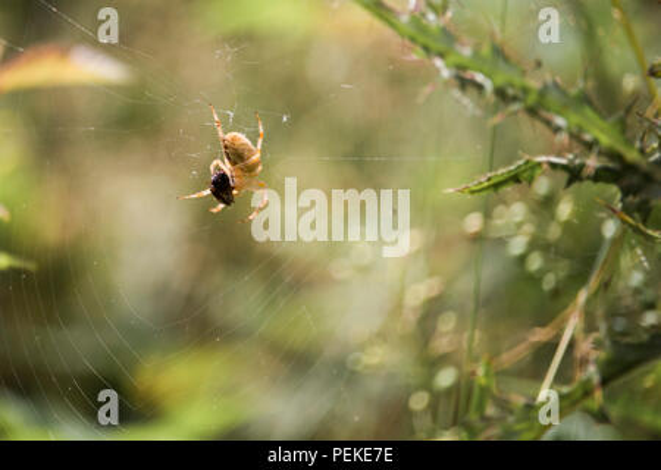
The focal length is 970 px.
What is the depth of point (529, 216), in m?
0.229
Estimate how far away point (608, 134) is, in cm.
18.5
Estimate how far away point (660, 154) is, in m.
0.178
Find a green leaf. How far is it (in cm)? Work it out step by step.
Location: (536, 168)
Opposite edges: (448, 190), (617, 166)
Apparent size = √((617 - 448)² + (190 - 166)²) = 171 px
True size ≈ 3.2 cm
Distance from the camera = focal length × true size / apparent size = 970 × 3.2 / 171 = 18.2 cm
